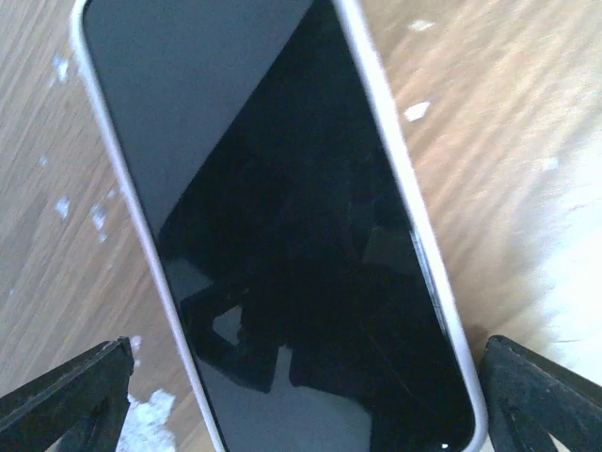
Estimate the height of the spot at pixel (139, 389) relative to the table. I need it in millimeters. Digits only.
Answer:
0
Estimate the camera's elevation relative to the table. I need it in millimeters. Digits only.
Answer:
102
